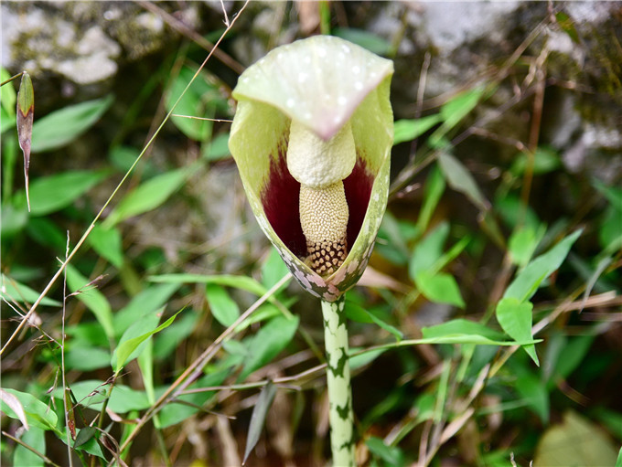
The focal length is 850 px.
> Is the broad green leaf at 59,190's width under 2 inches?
yep
